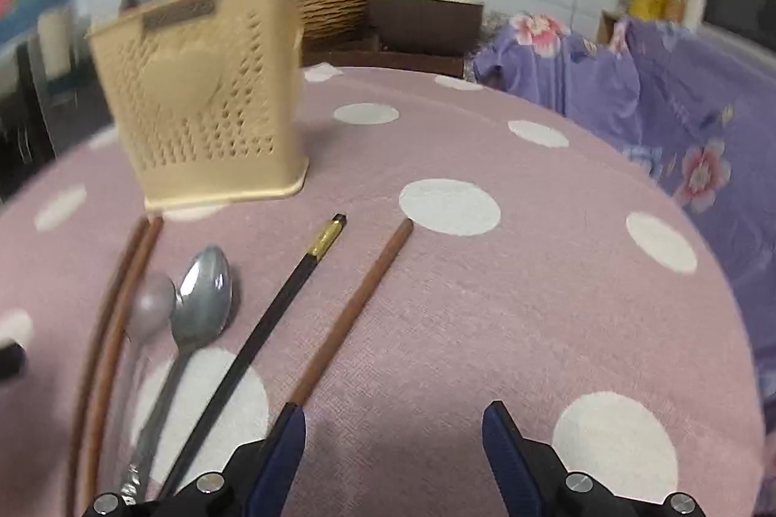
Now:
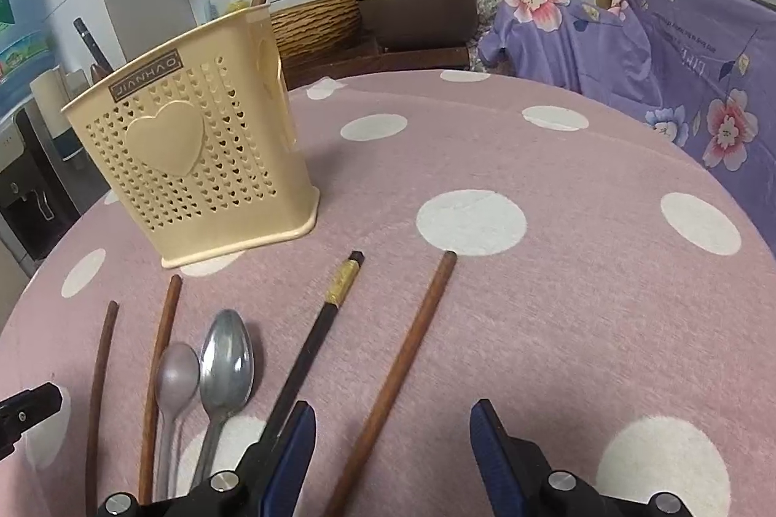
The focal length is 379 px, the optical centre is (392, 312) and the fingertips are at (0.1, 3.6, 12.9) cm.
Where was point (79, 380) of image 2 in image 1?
[45, 307]
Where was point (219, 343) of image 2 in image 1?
[200, 276]
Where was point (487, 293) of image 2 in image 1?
[460, 267]
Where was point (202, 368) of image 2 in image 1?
[178, 299]
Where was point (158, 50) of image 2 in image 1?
out of view
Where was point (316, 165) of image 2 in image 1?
[308, 138]
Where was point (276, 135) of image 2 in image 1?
[285, 97]
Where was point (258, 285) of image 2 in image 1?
[240, 233]
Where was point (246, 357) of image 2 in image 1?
[226, 292]
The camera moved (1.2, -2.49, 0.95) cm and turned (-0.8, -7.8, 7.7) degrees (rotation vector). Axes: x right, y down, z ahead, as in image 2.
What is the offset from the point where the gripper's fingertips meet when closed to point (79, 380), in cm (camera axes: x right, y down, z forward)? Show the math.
In image 1: (45, 307)
Lens distortion: too large to triangulate
Estimated depth ~ 20.0 cm
Right of the camera ~ -22.6 cm
Down from the camera ~ 4.9 cm
From the fingertips = (right, down, depth) - fingertips = (-22.6, 4.9, 20.0) - (0.1, 3.6, 12.9) = (-22.7, 1.3, 7.1) cm
Would closing now pinch that exact spot? no
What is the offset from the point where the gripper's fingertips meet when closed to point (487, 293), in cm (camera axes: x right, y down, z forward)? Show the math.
In image 1: (460, 267)
Lens distortion: small
With the camera's turn undone = (460, 267) rotated by (0.8, 7.8, -7.7) degrees = (508, 247)
Parallax in y = 247 - 293 = -46 px
Pixels from centre = 247 - 312 = -65 px
Depth = (focal length * move down - pixels from centre * move ahead) / parallax = (379 * (-2.49) - (-65) * 0.95) / (-46) = (-943.71 - (-61.75)) / (-46) = -881.96 / (-46) = 19.2 cm
Right of the camera = (x - centre x) * depth / focal length = (487 - 392) * 19.2 / 379 = 4.8 cm
Down from the camera = (y - centre y) * depth / focal length = (293 - 312) * 19.2 / 379 = -1.0 cm
From the fingertips = (right, down, depth) - fingertips = (4.8, -1.0, 19.2) - (0.1, 3.6, 12.9) = (4.7, -4.6, 6.3) cm
Would closing now pinch that exact spot? no
